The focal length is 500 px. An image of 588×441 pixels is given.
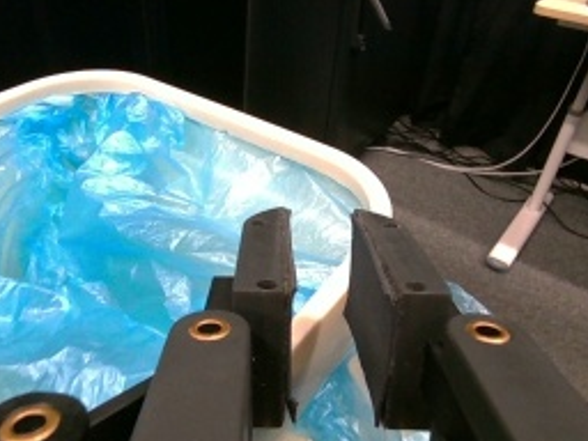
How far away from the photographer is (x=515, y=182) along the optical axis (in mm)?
1867

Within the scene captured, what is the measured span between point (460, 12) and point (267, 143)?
187.4 centimetres

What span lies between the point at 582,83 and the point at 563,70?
8.7 cm

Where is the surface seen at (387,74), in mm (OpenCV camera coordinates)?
(328, -518, 1781)

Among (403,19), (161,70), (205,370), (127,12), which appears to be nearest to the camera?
(205,370)

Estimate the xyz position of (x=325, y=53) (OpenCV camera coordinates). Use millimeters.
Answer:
(88, -479, 1436)

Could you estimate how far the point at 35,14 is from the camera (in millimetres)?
1159

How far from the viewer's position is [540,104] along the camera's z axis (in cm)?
176.0

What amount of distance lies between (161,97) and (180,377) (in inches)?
6.89

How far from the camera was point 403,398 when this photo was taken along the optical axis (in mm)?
78

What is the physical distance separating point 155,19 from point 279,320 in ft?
4.890

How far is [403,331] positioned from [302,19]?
1371mm

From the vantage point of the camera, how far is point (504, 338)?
0.223 ft

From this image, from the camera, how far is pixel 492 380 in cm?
5.9

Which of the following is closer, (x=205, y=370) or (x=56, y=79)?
(x=205, y=370)

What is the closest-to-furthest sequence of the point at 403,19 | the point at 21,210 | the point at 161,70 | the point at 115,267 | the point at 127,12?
the point at 115,267
the point at 21,210
the point at 127,12
the point at 161,70
the point at 403,19

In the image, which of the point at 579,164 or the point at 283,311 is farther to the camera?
the point at 579,164

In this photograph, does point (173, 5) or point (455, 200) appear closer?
point (173, 5)

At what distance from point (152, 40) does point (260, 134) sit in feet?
4.505

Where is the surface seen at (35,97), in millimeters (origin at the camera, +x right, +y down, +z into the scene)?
(-112, -53, 212)

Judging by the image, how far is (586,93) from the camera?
1.454 metres

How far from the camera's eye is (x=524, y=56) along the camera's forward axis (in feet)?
5.699

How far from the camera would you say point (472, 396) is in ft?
0.193
